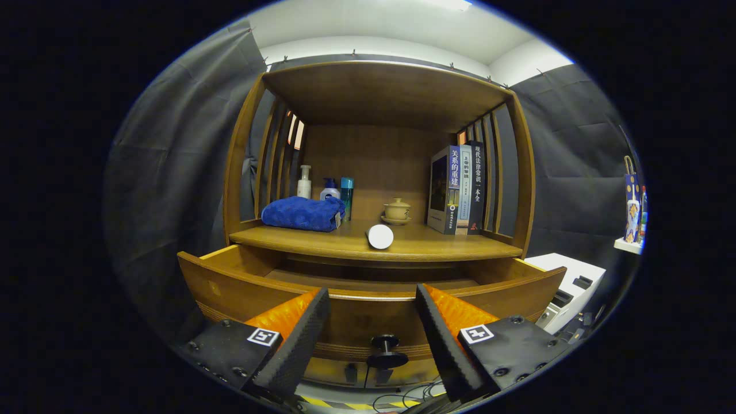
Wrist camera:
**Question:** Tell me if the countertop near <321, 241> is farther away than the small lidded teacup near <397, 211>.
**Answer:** No.

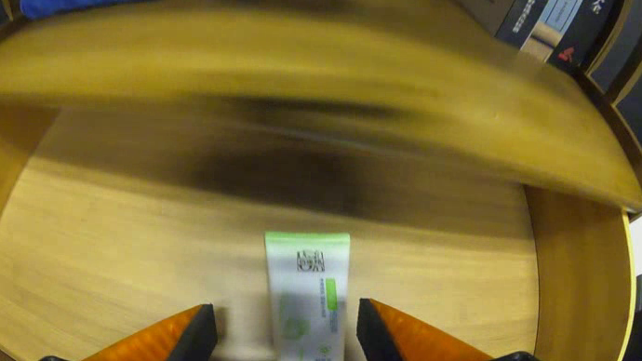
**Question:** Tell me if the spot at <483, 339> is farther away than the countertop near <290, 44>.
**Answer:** Yes.

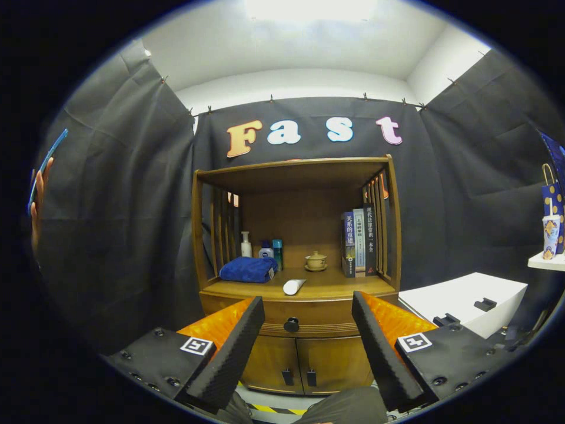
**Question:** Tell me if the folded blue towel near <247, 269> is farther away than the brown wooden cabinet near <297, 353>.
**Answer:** Yes.

